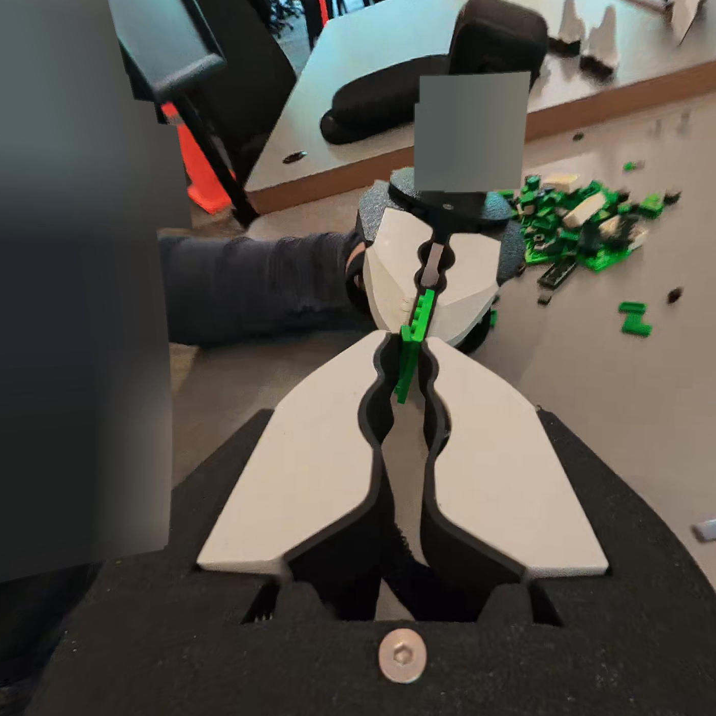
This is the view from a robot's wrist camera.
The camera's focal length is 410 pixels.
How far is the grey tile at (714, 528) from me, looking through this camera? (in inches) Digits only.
6.5
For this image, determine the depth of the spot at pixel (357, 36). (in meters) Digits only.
1.053
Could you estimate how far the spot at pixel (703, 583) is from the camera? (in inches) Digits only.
2.1
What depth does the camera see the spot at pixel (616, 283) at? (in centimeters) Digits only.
28.2
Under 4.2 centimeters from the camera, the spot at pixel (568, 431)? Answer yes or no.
no
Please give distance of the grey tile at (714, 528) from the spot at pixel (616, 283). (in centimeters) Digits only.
18.0
